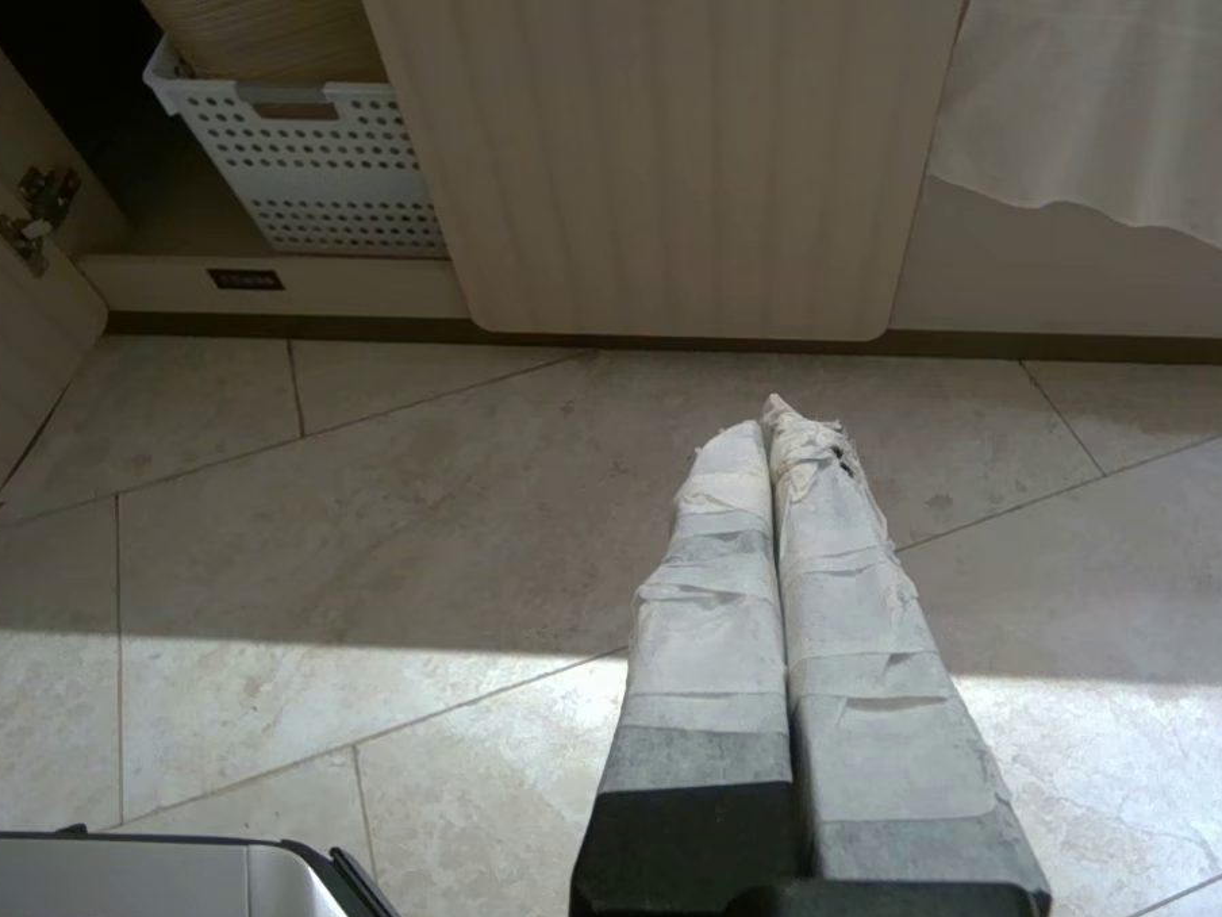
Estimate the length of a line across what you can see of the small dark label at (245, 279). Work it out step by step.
True span ≈ 7.1 cm
Opposite edges: (211, 278), (280, 280)
Span in the image = √((280 - 211)² + (280 - 278)²) = 69 px
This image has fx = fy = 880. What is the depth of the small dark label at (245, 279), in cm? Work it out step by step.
Distance from the camera = focal length × true span / span in the image = 880 × 7.1 / 69 = 90.6 cm
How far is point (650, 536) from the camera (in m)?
0.82
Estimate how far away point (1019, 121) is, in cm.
65.4
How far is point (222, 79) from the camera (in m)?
0.77
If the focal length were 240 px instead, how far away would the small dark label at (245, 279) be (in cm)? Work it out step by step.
Distance from the camera = focal length × true span / span in the image = 240 × 7.1 / 69 = 24.7 cm
